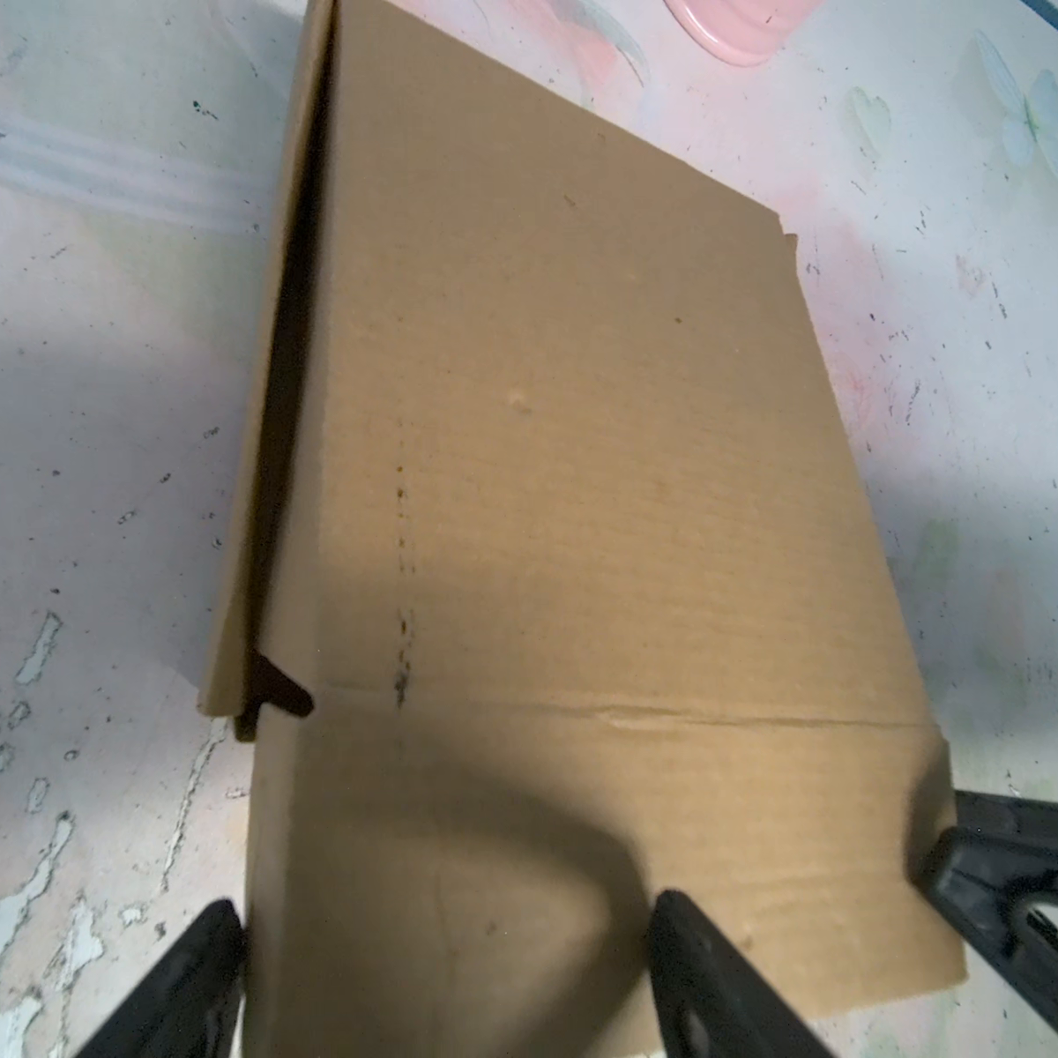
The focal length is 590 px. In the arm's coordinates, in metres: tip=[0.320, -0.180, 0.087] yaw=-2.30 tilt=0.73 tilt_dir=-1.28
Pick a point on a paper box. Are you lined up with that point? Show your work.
Paper box: pixel (562, 589)
Where the gripper would land if lowered vertically: (436, 923)
Gap right in the picture: about 0.023 m
Gap up in the picture: about 0.050 m
Picture right, in the arm's axes = (cos(yaw), sin(yaw)) = (cos(-2.30), sin(-2.30)) = (-0.666, -0.746)
Picture up, in the arm's axes = (-sin(yaw), cos(yaw)) = (0.746, -0.666)
Move = gap right * picture right + gap up * picture up = 0.023 * (-0.666, -0.746) + 0.050 * (0.746, -0.666) = (0.022, -0.050) m
Target = tip + move = (0.320, -0.180) + (0.022, -0.050) = (0.342, -0.230) m
Length of the move = sqrt(0.022^2 + (-0.050)^2) = 0.055 m
Lined up (within 0.02 m)? 0.055 >= 0.02, so no
